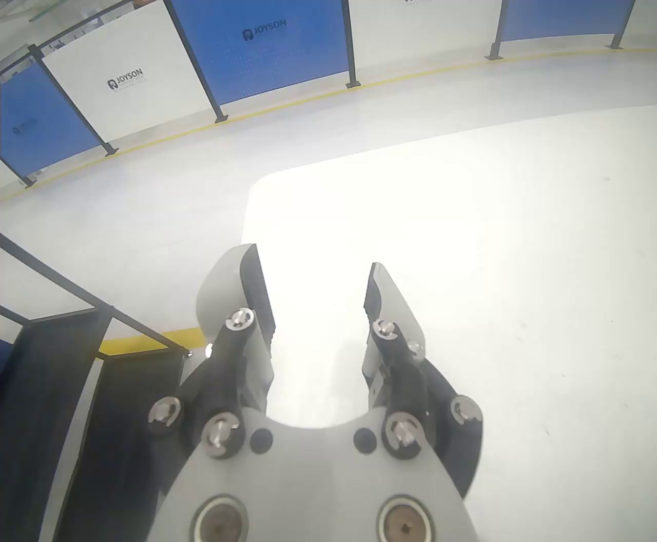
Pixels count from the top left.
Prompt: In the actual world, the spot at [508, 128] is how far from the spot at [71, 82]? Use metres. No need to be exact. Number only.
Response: 3.9

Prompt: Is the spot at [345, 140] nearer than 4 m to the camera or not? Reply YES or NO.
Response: YES.

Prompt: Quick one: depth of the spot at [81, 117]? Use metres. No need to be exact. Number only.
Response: 2.6

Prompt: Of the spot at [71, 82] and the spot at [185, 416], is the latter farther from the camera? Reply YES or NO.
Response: NO.

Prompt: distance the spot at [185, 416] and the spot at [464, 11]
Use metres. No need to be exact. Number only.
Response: 3.5

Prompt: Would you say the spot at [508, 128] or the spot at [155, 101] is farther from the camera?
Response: spot at [155, 101]

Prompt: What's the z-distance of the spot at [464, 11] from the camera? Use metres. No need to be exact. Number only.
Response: 2.1

